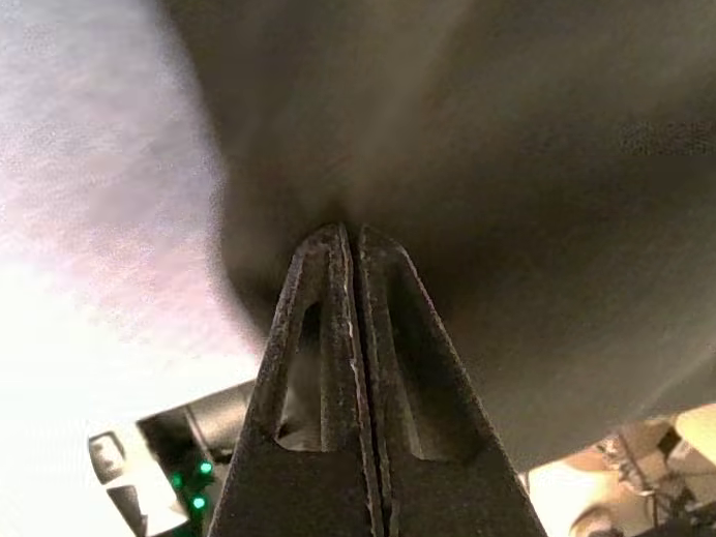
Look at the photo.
Find the distance between the point at [75, 96] and the camera. Use cm. Roughly is fine.
Answer: 15
checking depth order, the point at [124, 60] or the point at [163, 199] nearer the camera?
Answer: point at [124, 60]
What's the distance to the point at [42, 29] from the camera position, in cm? Roughly is fine.
Answer: 14
